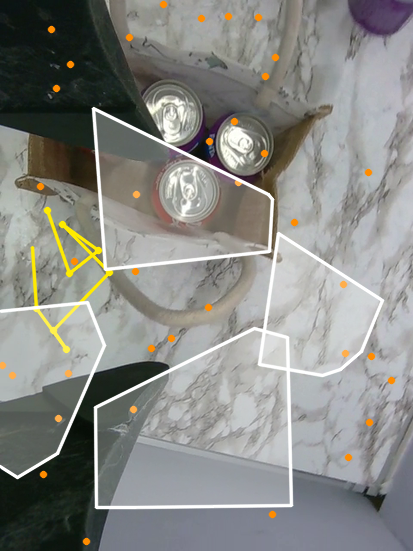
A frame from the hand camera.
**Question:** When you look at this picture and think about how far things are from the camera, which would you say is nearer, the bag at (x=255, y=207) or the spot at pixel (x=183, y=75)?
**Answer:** the spot at pixel (x=183, y=75)

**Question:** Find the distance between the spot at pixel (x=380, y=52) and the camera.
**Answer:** about 426 mm

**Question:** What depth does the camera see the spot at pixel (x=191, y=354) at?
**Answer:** about 453 mm

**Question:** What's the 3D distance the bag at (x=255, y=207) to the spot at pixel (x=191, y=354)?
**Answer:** about 220 mm

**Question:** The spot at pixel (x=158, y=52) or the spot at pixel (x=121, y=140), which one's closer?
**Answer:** the spot at pixel (x=121, y=140)

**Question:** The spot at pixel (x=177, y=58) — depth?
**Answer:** about 256 mm

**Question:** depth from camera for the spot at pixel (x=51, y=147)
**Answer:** about 290 mm

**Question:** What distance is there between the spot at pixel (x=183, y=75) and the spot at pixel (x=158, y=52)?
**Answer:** about 34 mm

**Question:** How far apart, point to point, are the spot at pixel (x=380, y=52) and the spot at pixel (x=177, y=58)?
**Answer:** about 320 mm

